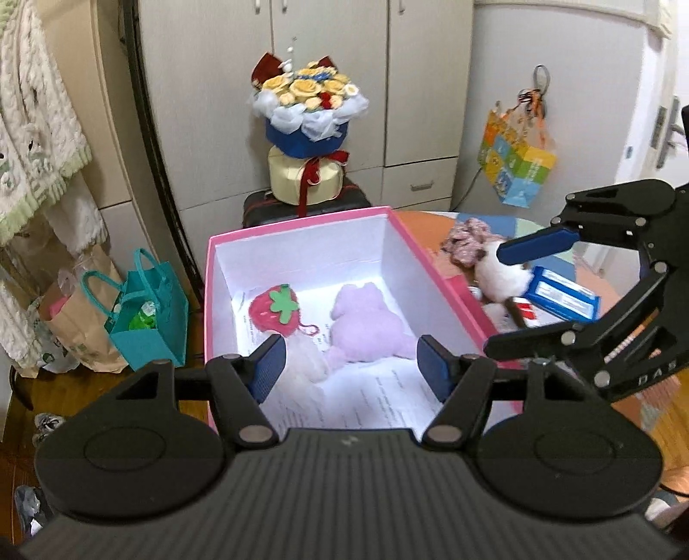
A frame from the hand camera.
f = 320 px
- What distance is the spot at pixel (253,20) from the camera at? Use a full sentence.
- Relative to the camera, the spot at pixel (253,20) sits at a depth of 629 mm.
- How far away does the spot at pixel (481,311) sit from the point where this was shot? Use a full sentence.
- The spot at pixel (481,311) appears at a camera distance of 361 mm.
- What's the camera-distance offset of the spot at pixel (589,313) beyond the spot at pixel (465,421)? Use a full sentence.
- The depth of the spot at pixel (589,313) minus the depth of the spot at pixel (465,421) comes out to 283 mm.
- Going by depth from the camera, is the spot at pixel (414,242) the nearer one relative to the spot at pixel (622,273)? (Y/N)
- Y
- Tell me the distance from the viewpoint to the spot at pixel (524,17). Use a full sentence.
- The spot at pixel (524,17) lies at roughly 652 mm from the camera.
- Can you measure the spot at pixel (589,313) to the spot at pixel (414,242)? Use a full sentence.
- A straight line from the spot at pixel (589,313) to the spot at pixel (414,242) would be 284 mm long.
